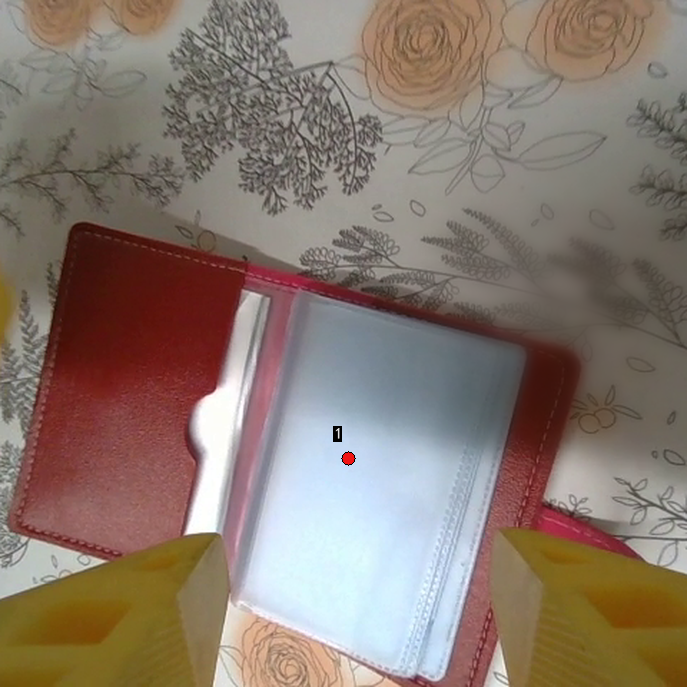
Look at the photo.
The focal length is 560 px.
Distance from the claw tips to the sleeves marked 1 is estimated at 7.3 cm.
